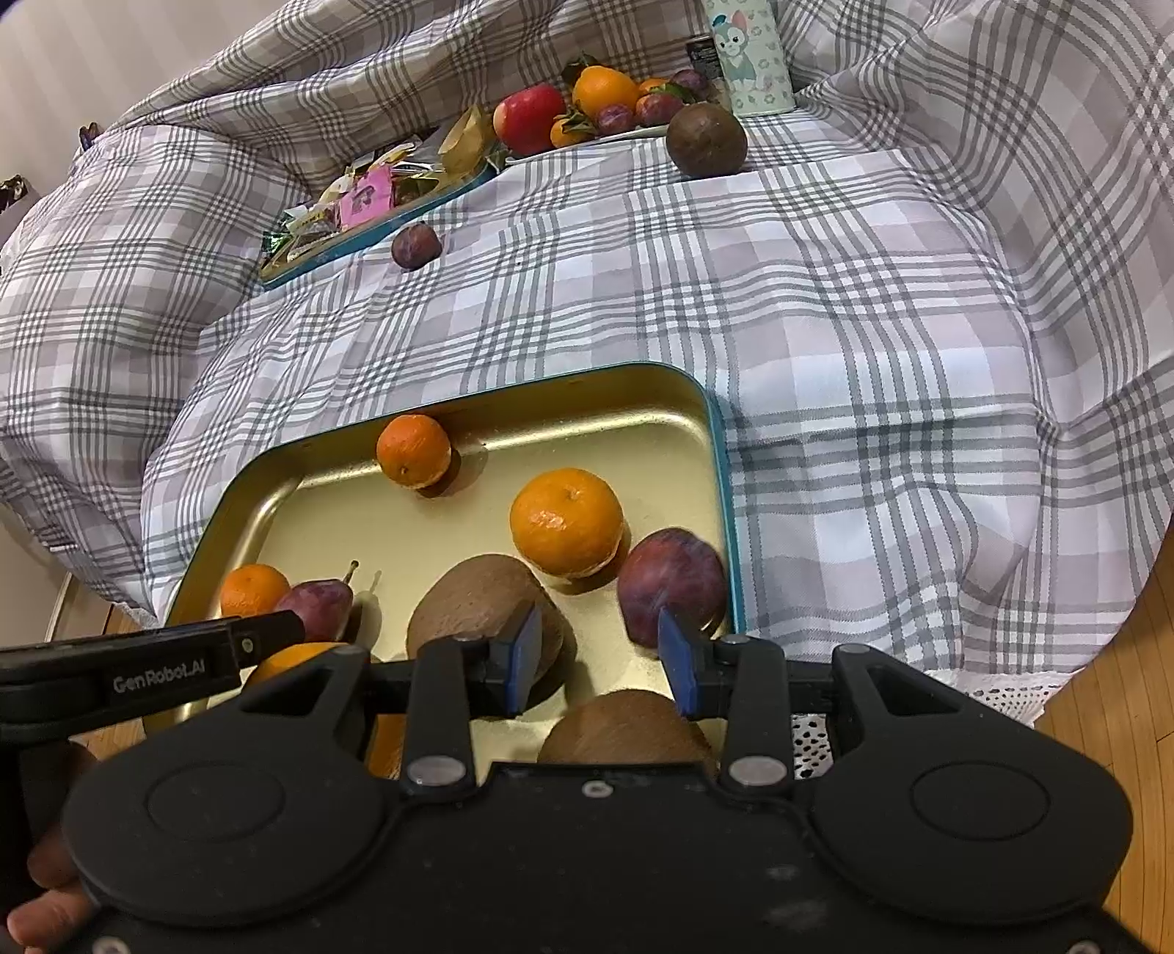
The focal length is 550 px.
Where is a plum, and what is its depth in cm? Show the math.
Pixel: (674, 571)
Edge pixels: (619, 599), (723, 569)
Size in the image = sqrt((723 - 619)^2 + (599 - 569)^2) = 108 px
True size ≈ 3.9 cm
Distance from the camera = focal length * true size / size in the image = 550 * 3.9 / 108 = 19.9 cm
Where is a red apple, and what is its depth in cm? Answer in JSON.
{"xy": [523, 117], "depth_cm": 44.9}
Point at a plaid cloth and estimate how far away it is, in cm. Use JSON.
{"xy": [923, 310], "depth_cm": 23.3}
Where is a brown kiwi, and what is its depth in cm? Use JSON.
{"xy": [475, 597], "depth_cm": 18.8}
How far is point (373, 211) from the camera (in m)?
0.480
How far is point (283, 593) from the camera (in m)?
0.246
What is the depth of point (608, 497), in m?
0.215
